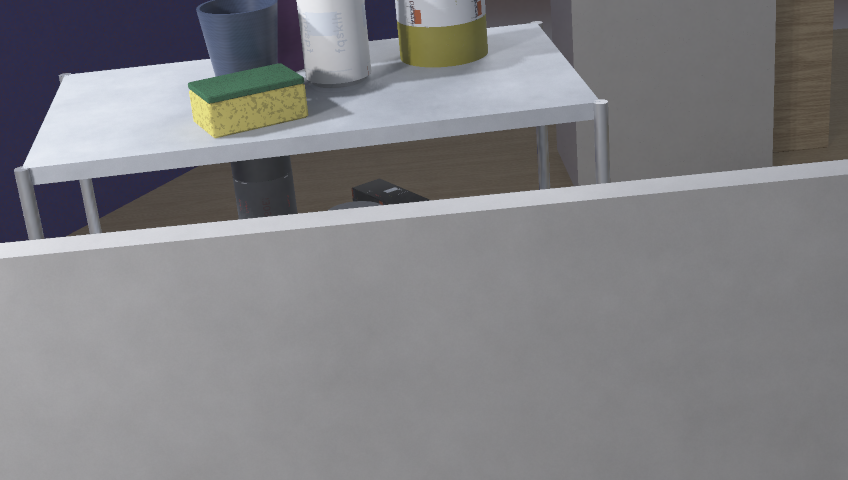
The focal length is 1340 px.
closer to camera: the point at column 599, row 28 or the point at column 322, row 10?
The point at column 322, row 10
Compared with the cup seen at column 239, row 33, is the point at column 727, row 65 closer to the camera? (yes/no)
No
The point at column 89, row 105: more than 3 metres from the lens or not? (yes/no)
No
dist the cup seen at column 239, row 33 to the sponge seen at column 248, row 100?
0.08 metres
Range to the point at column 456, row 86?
1.24 metres
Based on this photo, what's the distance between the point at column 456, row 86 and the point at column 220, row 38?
0.22 metres
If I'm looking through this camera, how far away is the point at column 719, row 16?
4.13 metres
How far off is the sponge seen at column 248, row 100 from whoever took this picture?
1.16 metres
